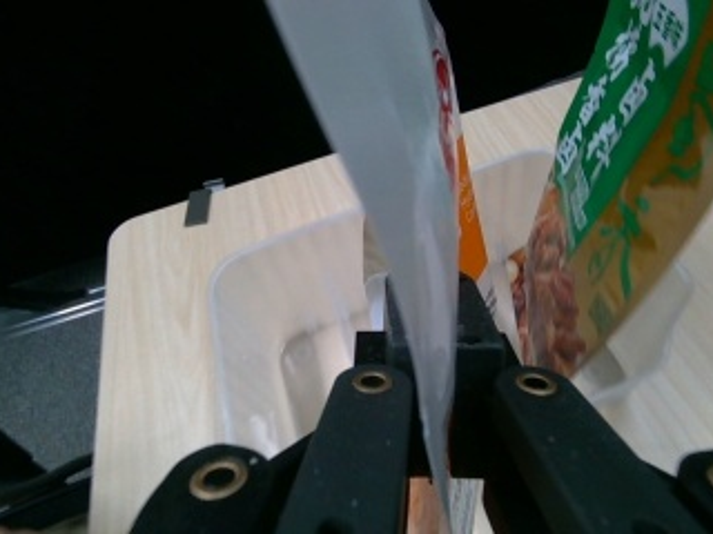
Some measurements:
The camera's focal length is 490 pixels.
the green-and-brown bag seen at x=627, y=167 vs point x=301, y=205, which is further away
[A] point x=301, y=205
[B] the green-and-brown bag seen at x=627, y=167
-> A
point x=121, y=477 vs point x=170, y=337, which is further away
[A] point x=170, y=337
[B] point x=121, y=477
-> A
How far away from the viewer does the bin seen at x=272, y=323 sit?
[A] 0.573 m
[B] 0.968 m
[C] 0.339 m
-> C
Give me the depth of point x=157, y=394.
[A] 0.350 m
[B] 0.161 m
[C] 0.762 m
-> A
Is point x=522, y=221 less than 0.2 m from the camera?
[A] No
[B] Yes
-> A
